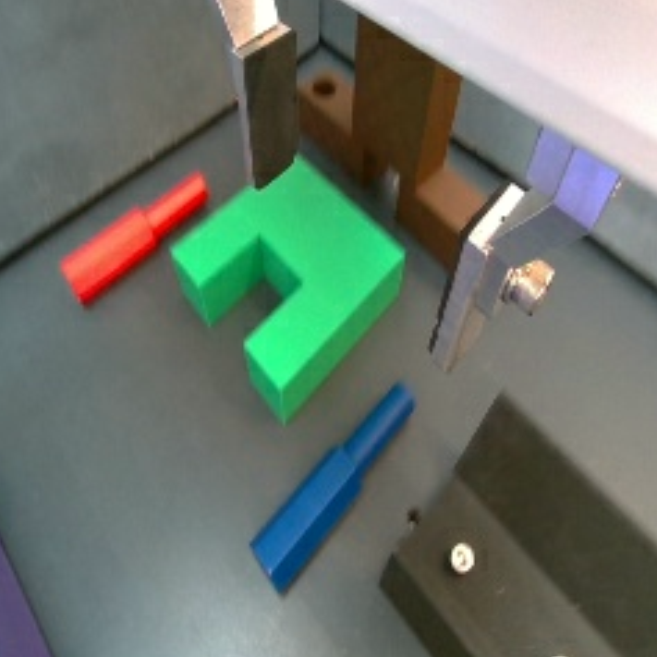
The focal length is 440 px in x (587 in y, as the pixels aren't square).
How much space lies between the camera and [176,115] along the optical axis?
1.096 feet

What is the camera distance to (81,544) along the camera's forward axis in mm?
211

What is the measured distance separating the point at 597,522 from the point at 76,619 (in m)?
0.24

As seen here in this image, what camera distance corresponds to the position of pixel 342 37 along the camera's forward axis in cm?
39.9

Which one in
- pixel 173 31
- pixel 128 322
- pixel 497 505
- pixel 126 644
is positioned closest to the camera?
pixel 126 644

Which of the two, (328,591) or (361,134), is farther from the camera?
(361,134)

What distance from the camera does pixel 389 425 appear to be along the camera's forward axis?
225mm

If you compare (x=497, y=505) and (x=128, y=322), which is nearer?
(x=497, y=505)

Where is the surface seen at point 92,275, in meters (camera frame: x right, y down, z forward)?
(-0.146, -0.024, 0.266)

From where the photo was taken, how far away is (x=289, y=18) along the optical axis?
0.39 metres

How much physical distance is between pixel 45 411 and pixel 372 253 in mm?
199

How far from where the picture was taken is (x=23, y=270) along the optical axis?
28.5 cm

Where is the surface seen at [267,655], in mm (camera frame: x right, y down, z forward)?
(-27, 110, 192)

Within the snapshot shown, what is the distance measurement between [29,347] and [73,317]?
2.8 cm

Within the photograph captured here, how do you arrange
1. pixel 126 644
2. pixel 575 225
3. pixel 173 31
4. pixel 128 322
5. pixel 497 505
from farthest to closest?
pixel 173 31
pixel 128 322
pixel 497 505
pixel 126 644
pixel 575 225

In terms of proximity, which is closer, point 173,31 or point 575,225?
point 575,225

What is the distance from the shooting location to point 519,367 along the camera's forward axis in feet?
0.86

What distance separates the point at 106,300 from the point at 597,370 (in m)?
0.31

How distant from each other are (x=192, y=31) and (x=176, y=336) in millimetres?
192

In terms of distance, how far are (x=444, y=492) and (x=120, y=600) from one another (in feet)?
0.53

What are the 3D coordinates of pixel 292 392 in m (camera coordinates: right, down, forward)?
(-0.019, 0.025, 0.229)

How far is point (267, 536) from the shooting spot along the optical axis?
195mm

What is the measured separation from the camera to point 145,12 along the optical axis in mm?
316
